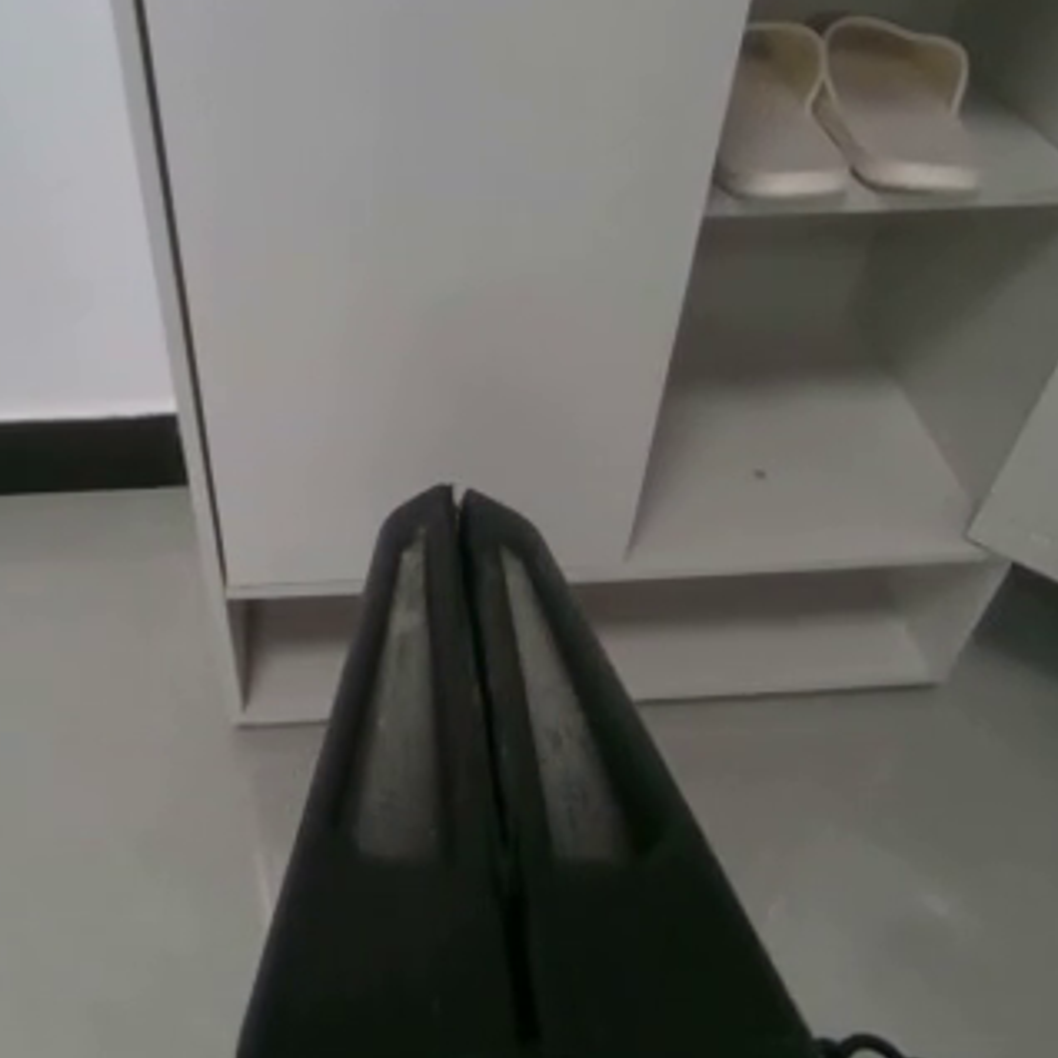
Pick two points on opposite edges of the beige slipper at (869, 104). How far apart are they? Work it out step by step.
Physical size ≈ 8.2 cm
Edge pixels: (816, 104), (959, 104)
Size in pixels = 959 - 816 = 143 px
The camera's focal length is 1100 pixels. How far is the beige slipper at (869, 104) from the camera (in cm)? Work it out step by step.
Depth = focal length · physical size / size in pixels = 1100 · 8.2 / 143 = 63.1 cm
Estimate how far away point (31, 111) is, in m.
0.720
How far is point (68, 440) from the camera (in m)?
0.898
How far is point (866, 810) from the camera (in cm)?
74.7
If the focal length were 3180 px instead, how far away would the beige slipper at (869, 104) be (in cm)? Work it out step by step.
Depth = focal length · physical size / size in pixels = 3180 · 8.2 / 143 = 182.3 cm
